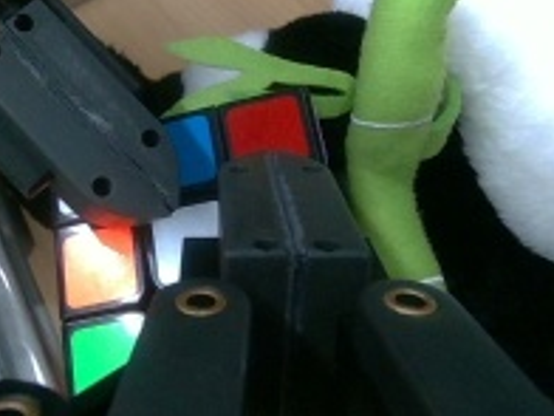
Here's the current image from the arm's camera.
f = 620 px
- the surface at x=303, y=125 depth value: 5 inches
- the surface at x=382, y=114 depth value: 5 inches
- depth at the surface at x=309, y=43: 7 inches
- nearer to lens (the surface at x=196, y=408 / the surface at x=481, y=131): The surface at x=196, y=408
- the surface at x=487, y=134 depth (from camera): 6 inches
- sensor-to-surface at x=360, y=352 distance: 3 inches
